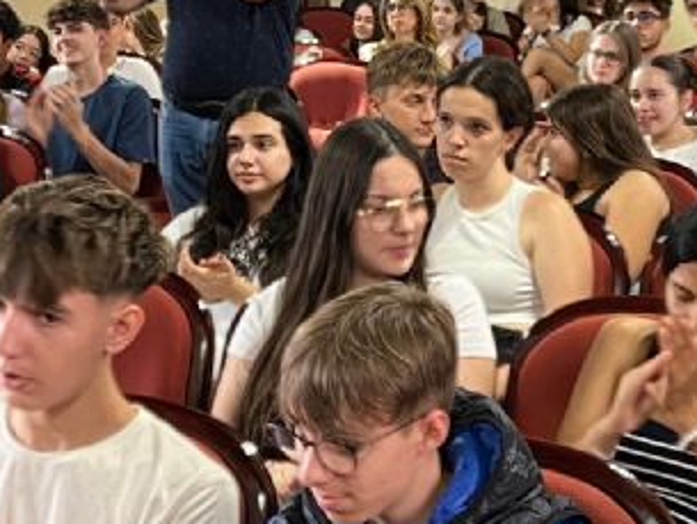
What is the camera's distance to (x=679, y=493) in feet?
8.26

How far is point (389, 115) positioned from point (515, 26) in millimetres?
6252

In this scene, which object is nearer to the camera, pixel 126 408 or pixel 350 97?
pixel 126 408

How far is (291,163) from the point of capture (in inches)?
147

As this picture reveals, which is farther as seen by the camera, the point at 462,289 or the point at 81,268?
the point at 462,289

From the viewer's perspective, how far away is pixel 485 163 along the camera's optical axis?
380 centimetres

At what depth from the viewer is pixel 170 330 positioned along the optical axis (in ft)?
10.5

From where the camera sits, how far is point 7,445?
6.90 ft

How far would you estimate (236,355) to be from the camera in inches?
117

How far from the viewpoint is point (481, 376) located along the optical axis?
295 centimetres

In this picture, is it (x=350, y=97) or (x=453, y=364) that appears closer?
(x=453, y=364)

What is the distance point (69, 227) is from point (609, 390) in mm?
967

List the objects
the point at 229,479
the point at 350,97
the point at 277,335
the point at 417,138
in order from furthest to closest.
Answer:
the point at 350,97
the point at 417,138
the point at 277,335
the point at 229,479

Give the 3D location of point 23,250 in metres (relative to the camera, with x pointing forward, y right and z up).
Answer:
(2.04, -0.38, 0.01)

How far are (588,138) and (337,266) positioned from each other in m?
1.49

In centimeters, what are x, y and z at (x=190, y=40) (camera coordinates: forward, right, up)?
(487, -44, 62)

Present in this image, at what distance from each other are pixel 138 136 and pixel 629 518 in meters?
3.43

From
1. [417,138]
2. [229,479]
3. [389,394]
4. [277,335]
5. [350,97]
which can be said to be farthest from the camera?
[350,97]

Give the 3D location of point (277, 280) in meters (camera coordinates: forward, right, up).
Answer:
(3.35, -0.14, -0.03)

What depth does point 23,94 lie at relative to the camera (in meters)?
6.35

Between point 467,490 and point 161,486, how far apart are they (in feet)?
1.37

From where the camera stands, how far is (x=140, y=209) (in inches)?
85.9

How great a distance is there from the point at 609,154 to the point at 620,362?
161 centimetres
